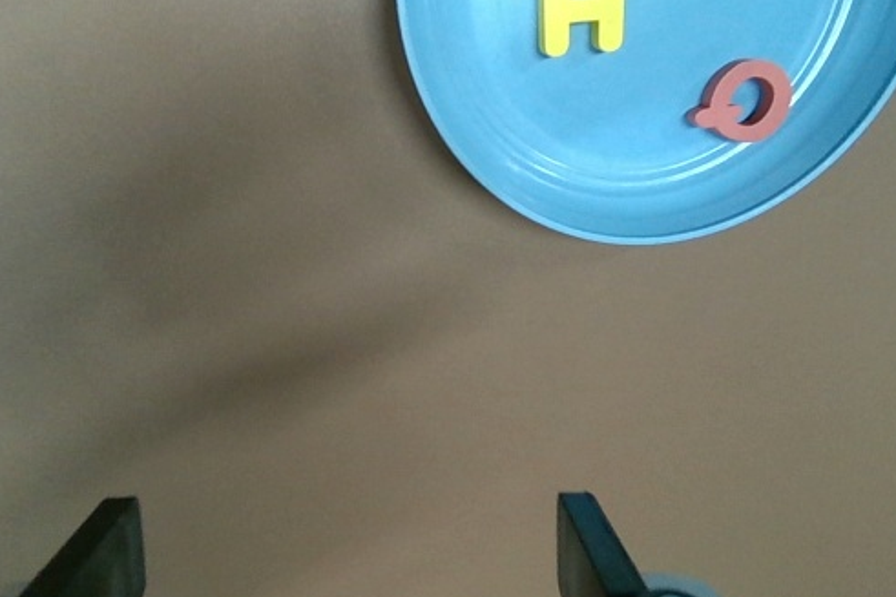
If the robot was trying to centre the red rounded letter, did its aim overshoot to the right?
no
If this image were split down the middle into two tiles, which tile would lack the red rounded letter, left or right?
left
